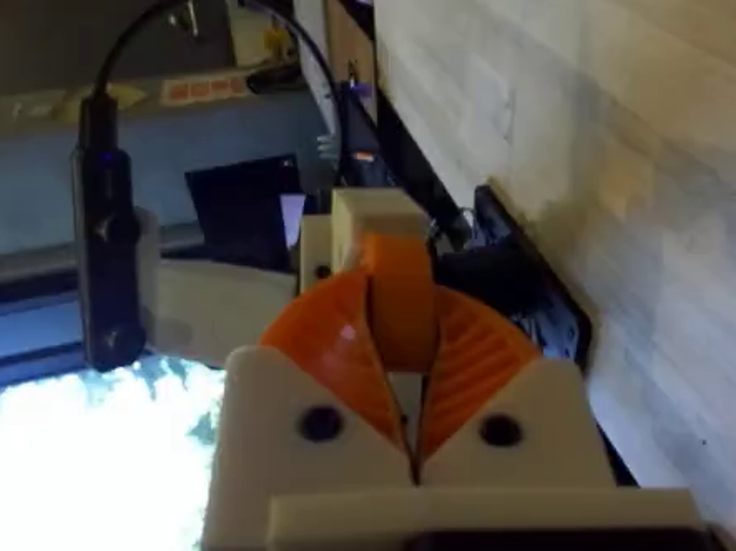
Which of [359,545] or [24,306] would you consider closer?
[359,545]

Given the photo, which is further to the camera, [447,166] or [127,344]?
[447,166]

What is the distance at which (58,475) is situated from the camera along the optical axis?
315.0 centimetres

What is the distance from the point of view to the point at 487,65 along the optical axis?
19.67 inches

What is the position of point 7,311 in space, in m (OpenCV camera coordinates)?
(-1.830, 0.180, 3.210)

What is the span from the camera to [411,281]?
18.4cm

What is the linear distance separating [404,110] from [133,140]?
2.805 meters

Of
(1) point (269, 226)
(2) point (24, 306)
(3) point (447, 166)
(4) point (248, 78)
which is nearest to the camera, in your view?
(3) point (447, 166)

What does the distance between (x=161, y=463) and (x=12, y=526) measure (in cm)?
74.0

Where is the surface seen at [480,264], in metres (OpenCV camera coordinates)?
(0.090, -0.009, 0.480)

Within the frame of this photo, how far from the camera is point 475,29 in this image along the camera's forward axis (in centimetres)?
50.9

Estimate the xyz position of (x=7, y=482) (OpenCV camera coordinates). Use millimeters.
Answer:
(-1768, 1018, 3118)

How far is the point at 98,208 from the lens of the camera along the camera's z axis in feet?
1.112

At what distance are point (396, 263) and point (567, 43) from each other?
0.844 feet

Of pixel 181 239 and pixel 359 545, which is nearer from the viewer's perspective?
pixel 359 545

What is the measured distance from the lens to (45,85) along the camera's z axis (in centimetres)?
353.5

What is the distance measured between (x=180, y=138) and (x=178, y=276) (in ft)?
10.388

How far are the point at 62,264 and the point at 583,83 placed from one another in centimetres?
345.2

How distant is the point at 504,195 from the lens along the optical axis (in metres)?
0.522

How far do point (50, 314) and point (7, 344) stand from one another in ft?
0.843

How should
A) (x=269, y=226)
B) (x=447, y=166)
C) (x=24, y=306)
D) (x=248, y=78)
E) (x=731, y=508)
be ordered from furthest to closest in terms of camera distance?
(x=248, y=78)
(x=24, y=306)
(x=269, y=226)
(x=447, y=166)
(x=731, y=508)

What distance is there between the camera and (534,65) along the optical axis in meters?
0.419

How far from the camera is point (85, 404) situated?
321.9 cm
